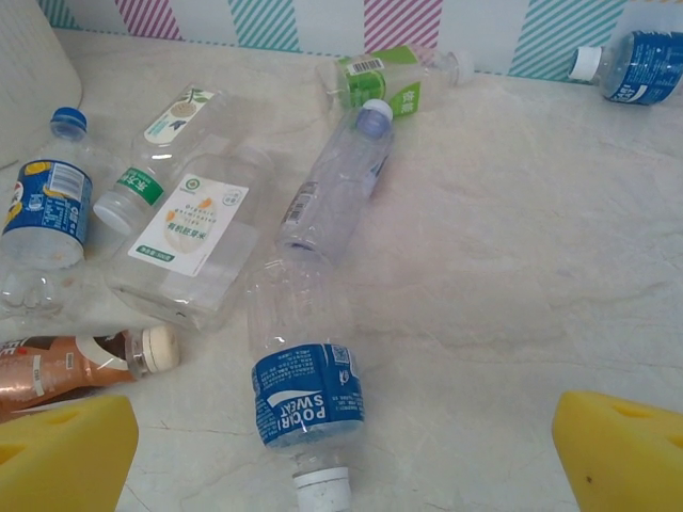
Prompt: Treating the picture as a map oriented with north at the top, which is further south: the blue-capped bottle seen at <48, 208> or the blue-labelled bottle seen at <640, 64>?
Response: The blue-capped bottle

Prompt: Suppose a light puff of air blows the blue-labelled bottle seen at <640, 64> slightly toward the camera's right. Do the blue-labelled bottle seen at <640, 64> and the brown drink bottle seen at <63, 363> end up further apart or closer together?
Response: Further apart

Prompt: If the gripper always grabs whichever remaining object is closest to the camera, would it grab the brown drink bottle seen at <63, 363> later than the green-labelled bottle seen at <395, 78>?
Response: No

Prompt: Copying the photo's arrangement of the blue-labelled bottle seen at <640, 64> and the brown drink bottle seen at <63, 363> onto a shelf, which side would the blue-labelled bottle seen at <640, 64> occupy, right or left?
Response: Right

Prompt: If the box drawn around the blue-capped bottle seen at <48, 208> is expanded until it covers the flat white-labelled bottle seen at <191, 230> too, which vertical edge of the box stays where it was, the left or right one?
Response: Left

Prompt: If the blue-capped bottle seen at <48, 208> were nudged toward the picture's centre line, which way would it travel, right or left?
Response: Right

